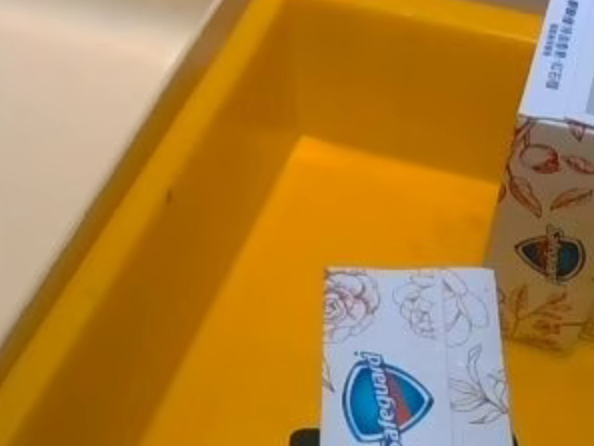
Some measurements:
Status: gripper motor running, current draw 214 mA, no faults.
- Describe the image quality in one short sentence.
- The image is brightly lit but somewhat soft and grainy.
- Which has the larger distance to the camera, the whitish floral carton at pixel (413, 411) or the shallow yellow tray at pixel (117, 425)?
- The shallow yellow tray.
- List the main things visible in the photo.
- Yellow bin, two floral Safeguard boxes, pale surface
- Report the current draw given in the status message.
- 214 mA
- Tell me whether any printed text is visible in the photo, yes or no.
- Yes
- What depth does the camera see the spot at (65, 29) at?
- 38.2 cm.
